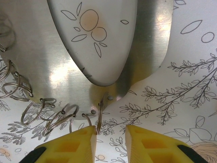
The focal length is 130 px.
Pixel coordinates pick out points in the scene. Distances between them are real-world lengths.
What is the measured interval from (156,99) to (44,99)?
90 millimetres

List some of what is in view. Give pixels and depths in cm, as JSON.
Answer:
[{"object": "flat metal plate", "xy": [40, 50], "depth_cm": 9.4}]

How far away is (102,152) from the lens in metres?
0.125

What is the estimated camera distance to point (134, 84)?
0.092 metres

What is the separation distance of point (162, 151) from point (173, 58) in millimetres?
53

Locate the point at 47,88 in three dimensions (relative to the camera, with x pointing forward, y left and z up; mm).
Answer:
(105, 50, -5)

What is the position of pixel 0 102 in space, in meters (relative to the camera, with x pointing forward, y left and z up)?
(0.121, 0.101, -0.020)

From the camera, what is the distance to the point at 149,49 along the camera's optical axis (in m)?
0.081

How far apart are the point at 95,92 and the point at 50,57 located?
4.1 centimetres

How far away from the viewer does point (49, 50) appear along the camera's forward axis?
92 mm

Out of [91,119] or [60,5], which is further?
[91,119]

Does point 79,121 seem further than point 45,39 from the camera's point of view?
Yes

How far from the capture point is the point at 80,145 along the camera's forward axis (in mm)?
66

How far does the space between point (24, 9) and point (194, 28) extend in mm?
104

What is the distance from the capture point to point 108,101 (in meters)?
0.100

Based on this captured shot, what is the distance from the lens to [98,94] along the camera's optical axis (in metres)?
0.099

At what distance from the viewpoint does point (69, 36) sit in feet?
0.282
